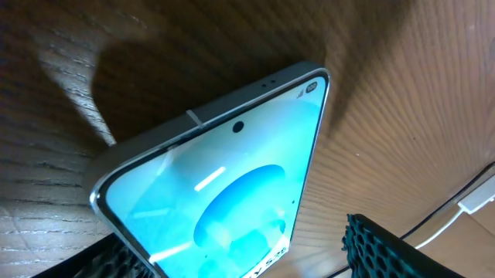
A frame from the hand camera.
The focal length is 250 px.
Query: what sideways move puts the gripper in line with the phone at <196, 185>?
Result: left 14 millimeters
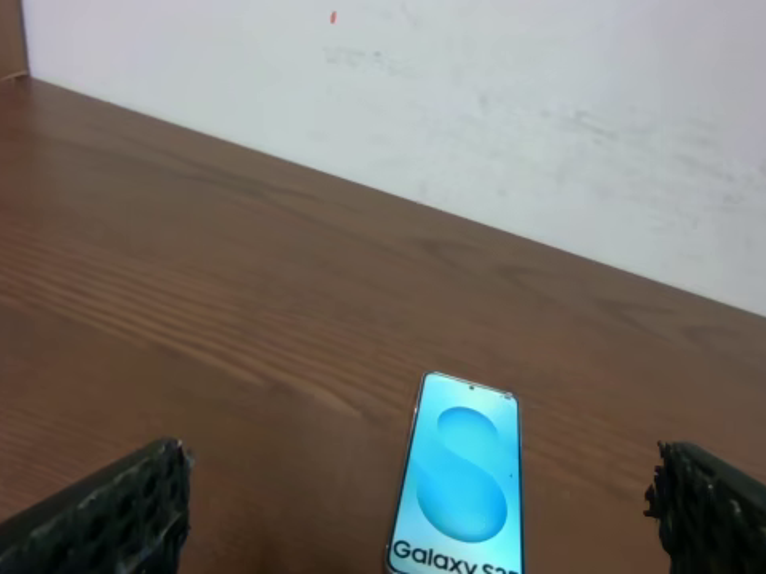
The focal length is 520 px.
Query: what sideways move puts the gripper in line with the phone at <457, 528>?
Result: right 19 millimeters
